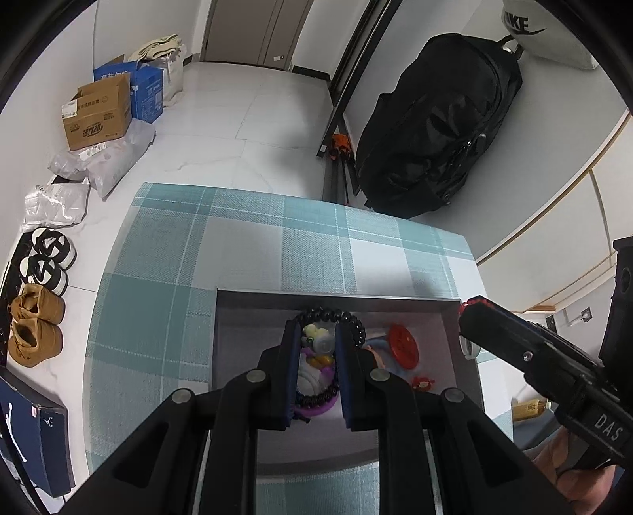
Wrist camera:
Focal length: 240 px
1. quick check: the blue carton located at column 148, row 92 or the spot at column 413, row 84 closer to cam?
the spot at column 413, row 84
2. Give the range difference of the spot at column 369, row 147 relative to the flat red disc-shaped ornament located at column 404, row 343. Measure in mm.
300mm
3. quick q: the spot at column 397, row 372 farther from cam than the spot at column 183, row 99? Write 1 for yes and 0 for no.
0
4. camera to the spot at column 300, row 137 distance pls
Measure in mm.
1086mm
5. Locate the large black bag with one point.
column 439, row 130
